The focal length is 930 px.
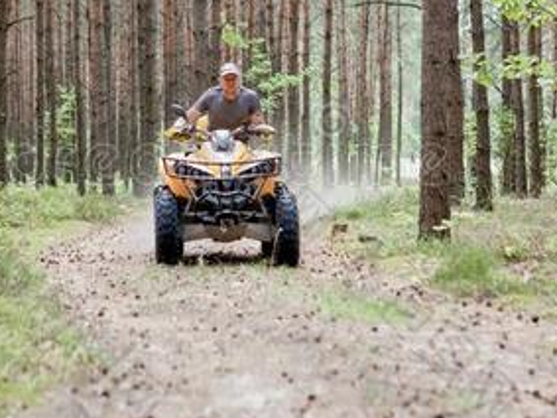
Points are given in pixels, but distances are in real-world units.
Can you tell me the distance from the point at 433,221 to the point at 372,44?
43.5 meters

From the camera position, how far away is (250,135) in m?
12.3

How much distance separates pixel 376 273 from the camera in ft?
35.8

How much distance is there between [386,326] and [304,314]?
70cm

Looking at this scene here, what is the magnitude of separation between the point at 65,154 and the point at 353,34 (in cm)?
2119

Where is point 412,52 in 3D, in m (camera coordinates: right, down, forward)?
(9.33, -10.94, 64.55)

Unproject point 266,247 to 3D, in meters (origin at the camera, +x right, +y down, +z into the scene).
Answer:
(-0.15, 0.48, 11.90)

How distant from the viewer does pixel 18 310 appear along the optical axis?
24.8ft

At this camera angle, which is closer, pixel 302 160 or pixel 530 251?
pixel 530 251

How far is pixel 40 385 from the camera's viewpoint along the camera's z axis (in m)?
5.83

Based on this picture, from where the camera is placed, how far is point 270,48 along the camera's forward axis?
32.3 meters

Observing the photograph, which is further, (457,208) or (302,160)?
(302,160)

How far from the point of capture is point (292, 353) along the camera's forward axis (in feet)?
21.2

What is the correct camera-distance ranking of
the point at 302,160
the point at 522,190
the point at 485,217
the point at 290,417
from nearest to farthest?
the point at 290,417, the point at 485,217, the point at 522,190, the point at 302,160

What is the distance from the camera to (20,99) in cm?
3727

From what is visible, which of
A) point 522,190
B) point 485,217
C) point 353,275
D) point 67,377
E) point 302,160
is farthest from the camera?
point 302,160

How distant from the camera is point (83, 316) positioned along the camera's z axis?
798 centimetres

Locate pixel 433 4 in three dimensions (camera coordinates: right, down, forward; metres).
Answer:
(2.00, -2.62, 11.85)

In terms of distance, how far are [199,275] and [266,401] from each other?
4963mm

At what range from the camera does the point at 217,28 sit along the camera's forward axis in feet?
70.1

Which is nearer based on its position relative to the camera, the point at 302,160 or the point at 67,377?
the point at 67,377

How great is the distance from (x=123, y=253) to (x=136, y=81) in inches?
838

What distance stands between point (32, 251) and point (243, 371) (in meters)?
7.40
